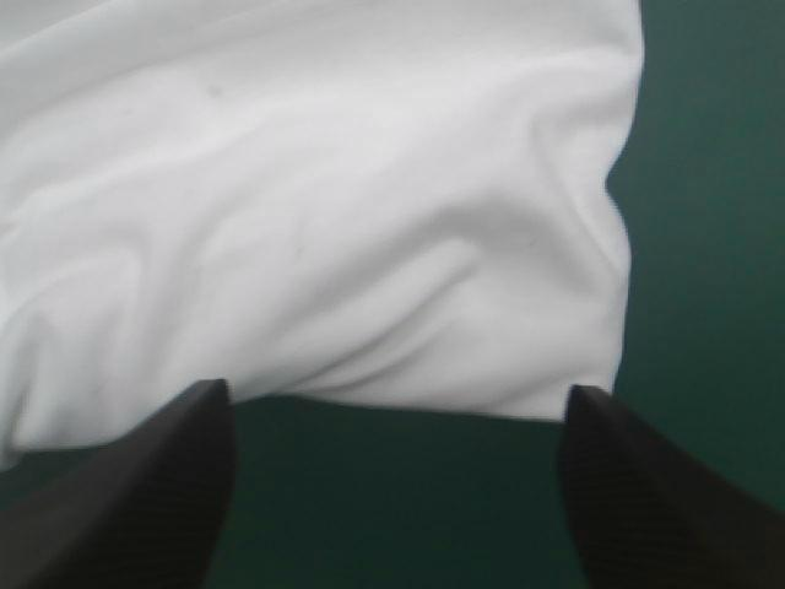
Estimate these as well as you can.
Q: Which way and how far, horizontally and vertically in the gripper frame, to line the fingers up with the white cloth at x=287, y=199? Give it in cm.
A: Left by 3.5 centimetres and up by 2.5 centimetres
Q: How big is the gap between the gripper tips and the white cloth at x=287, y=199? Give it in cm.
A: About 9.4 centimetres
